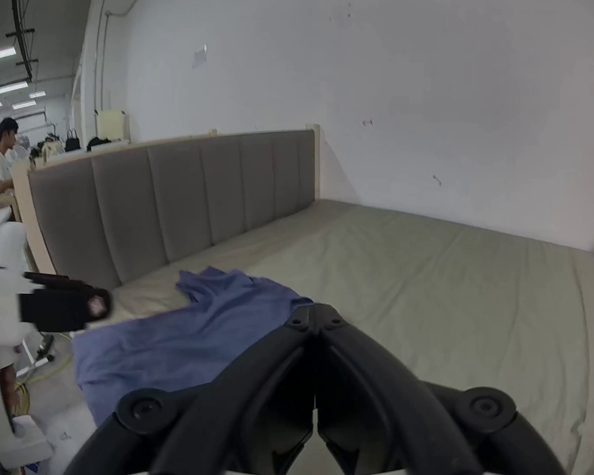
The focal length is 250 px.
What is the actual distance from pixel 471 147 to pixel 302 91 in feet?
2.808

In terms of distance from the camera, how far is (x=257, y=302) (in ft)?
1.741

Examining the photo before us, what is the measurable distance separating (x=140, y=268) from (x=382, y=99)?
1.095 m

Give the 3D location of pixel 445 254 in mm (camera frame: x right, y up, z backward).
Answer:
(457, -63, -669)

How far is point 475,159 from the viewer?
75.7cm

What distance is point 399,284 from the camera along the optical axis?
1.856 feet

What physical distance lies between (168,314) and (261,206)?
0.559 metres

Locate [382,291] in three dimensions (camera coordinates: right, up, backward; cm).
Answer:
(19.8, -13.1, -54.7)

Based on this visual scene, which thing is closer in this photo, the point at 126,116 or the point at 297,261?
the point at 297,261

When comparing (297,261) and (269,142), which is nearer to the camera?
(297,261)

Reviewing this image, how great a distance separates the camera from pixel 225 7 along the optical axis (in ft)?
3.812

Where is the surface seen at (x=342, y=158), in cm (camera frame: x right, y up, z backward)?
(21.8, 37.8, -112.5)

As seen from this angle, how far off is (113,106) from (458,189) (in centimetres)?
539.1

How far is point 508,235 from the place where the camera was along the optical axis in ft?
2.403

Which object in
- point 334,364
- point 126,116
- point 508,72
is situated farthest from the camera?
point 126,116

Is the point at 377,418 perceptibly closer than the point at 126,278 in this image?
Yes

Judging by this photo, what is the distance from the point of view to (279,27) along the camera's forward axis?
1.018 m

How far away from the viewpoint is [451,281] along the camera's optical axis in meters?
0.545

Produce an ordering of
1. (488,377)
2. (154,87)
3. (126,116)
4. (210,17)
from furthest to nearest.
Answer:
(126,116) → (154,87) → (210,17) → (488,377)

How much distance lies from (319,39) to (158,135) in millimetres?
2166

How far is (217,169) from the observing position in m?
0.736

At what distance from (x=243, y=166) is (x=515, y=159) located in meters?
1.031

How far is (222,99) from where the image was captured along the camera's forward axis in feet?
4.874
